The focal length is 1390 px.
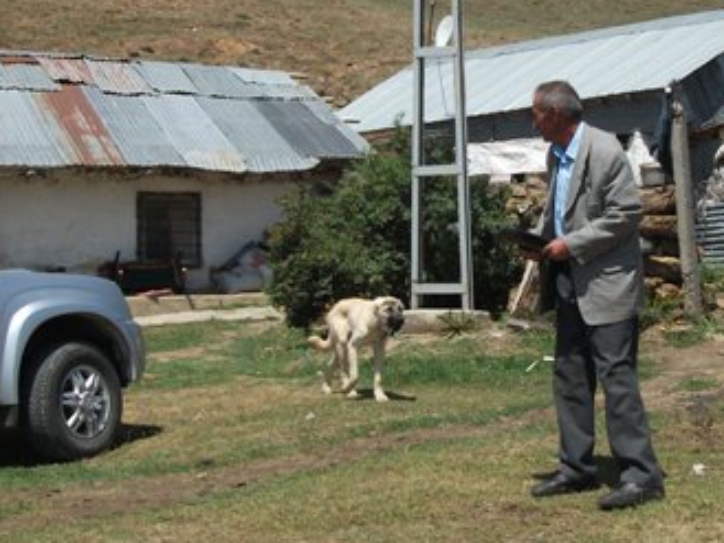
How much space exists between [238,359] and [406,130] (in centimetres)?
476

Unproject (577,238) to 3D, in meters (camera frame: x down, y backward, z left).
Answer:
(-0.15, -6.25, -0.98)

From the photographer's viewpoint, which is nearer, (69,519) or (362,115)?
(69,519)

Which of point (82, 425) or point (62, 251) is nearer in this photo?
point (82, 425)

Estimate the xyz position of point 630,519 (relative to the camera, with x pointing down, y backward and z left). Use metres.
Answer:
(1.10, -6.11, -1.19)

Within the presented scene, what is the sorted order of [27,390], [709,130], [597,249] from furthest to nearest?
[709,130]
[27,390]
[597,249]

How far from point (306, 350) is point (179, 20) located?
33.7 m

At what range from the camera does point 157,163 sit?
2233 cm

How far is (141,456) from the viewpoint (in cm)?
888

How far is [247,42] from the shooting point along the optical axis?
1700 inches

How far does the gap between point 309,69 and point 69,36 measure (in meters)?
7.58

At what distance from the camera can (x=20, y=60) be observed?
995 inches

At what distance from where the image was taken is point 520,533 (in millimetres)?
6105

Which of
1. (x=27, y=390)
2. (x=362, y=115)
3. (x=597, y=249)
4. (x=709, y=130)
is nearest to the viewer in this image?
(x=597, y=249)

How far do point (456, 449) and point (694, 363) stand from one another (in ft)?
13.6

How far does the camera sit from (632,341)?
20.8 feet

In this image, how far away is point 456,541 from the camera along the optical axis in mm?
6056

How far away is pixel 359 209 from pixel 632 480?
9.81m

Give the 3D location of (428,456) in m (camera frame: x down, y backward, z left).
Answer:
(1.06, -8.01, -0.38)

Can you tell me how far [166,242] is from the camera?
23328 mm

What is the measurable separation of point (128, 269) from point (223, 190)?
216 cm

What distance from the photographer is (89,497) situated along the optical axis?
775cm

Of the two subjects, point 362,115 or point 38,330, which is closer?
point 38,330
